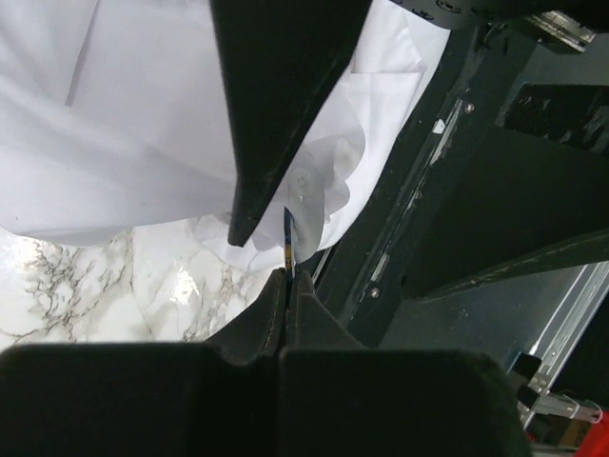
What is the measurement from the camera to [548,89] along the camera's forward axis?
104mm

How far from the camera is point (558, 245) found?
8.2 centimetres

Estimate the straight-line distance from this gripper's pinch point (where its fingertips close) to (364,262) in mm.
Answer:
294

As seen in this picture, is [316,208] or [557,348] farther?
[557,348]

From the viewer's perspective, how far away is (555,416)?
718mm

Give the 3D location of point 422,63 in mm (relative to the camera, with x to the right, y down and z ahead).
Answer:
(114, -168, 367)

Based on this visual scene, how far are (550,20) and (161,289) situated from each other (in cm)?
33.8

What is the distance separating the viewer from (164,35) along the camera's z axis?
37.0 centimetres

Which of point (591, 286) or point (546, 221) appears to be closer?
point (546, 221)

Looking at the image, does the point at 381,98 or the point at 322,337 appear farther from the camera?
the point at 381,98

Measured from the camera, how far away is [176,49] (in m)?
0.378

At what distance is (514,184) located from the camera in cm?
10.0

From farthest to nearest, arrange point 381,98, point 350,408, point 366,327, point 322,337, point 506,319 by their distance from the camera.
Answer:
point 506,319
point 366,327
point 381,98
point 322,337
point 350,408

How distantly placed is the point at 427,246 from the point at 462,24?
6.7 cm

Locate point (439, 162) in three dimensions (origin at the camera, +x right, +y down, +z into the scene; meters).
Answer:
(0.153, -0.082, 0.429)

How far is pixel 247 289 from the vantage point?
38.3 cm

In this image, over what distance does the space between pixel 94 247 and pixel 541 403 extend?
75.7cm

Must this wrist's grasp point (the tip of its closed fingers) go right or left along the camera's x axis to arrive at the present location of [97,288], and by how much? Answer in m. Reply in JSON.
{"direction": "left", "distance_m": 0.176}

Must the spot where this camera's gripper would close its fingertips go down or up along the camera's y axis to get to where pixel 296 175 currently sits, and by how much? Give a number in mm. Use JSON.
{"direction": "up", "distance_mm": 40}

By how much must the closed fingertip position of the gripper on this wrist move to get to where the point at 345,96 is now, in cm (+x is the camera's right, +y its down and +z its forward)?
(4.1, -14.0, 18.1)

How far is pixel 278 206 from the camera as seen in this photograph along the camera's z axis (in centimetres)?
14.5

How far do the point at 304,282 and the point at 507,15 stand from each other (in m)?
0.093

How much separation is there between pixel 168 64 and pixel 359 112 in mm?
204

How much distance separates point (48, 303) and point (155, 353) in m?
0.346

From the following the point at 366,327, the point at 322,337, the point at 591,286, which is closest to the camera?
the point at 322,337

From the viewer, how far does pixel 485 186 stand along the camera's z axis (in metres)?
0.111

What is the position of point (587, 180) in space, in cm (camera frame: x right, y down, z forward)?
(6.1, -1.1, 8.0)
